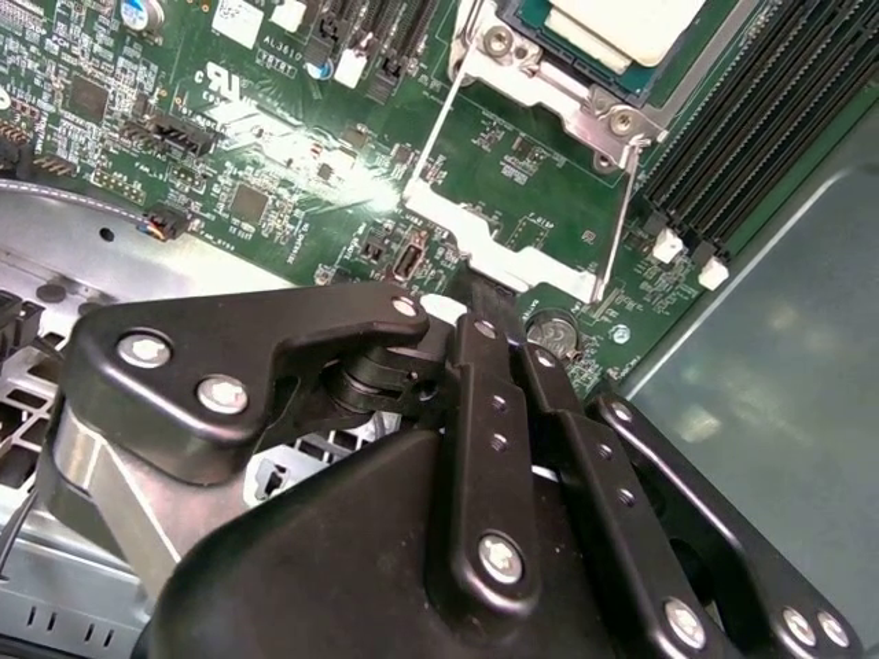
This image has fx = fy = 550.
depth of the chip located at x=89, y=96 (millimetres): 174
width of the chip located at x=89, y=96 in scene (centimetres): 1.1
